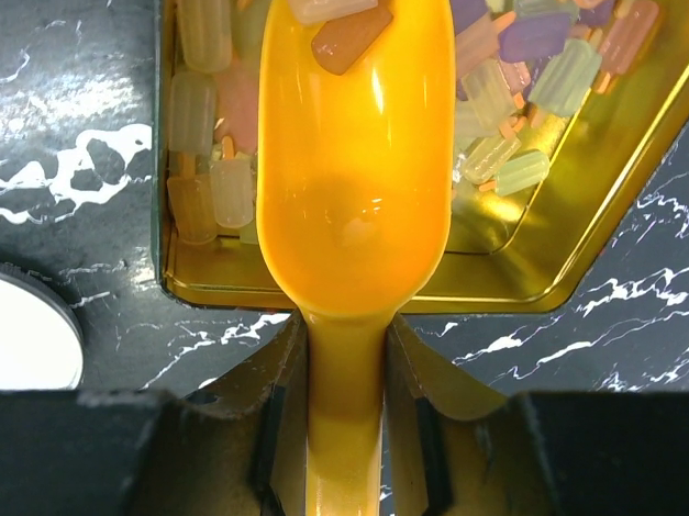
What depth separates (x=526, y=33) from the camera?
0.161 m

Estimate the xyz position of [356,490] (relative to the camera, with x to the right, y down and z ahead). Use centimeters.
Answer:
(0.3, 6.6, 12.1)

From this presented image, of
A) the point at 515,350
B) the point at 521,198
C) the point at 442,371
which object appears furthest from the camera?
the point at 515,350

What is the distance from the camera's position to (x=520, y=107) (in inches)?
6.99

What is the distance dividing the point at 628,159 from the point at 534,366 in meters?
0.186

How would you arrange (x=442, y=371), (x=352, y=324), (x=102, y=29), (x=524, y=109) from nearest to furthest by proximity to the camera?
(x=442, y=371) < (x=352, y=324) < (x=102, y=29) < (x=524, y=109)

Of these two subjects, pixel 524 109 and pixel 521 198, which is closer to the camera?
pixel 524 109

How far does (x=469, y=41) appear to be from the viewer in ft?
0.520

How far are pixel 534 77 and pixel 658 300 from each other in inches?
9.74

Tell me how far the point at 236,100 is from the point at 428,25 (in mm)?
74

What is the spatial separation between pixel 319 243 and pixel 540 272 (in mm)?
131

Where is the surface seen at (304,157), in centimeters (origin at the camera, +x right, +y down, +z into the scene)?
(-1.1, -2.7, 11.8)

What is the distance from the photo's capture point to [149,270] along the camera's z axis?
0.185 metres

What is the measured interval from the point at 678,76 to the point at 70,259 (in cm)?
24.3

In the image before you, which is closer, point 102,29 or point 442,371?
point 442,371

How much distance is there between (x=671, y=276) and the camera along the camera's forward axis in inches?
12.33

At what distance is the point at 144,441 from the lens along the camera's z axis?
0.044 metres

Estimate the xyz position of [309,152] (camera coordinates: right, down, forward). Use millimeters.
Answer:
(-10, -29, 117)

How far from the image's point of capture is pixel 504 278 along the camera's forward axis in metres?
0.207

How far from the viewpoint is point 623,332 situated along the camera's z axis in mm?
329

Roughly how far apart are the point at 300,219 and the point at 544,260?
5.37 inches

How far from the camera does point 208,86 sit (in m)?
0.148
